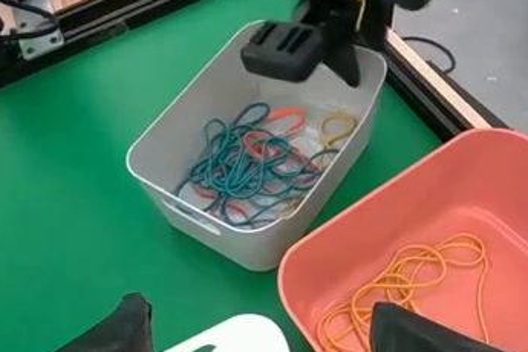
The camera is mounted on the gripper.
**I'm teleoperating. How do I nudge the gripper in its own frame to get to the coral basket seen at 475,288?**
right by 18.0 cm, down by 11.1 cm, forward by 23.4 cm

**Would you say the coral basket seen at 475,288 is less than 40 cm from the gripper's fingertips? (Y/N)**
Y

